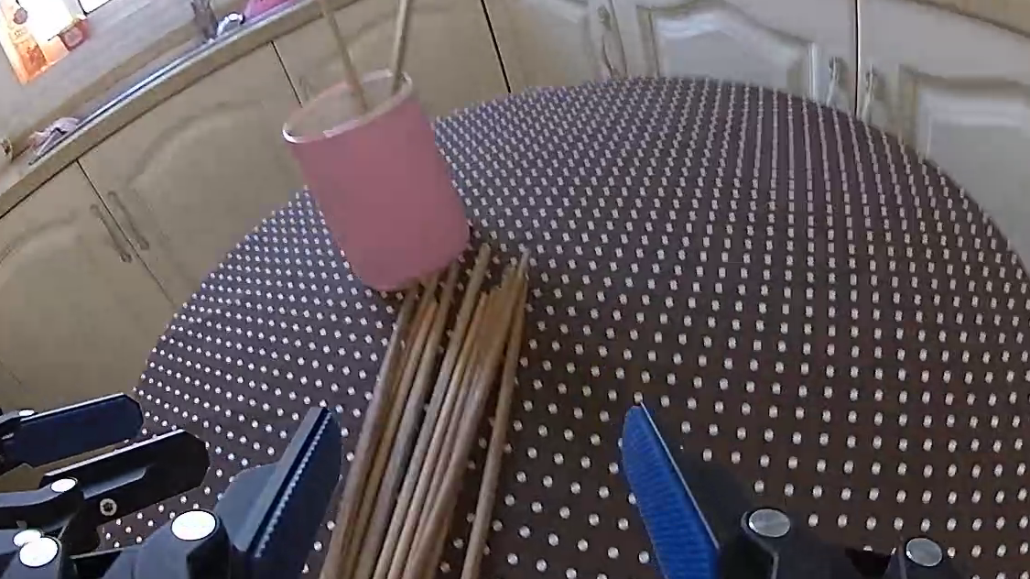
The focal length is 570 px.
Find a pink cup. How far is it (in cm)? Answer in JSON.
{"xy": [374, 169], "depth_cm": 29.2}
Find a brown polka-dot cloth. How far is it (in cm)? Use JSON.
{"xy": [751, 265], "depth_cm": 27.1}
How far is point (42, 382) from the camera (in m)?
0.904
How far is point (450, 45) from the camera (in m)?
1.089
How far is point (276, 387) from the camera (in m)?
0.304
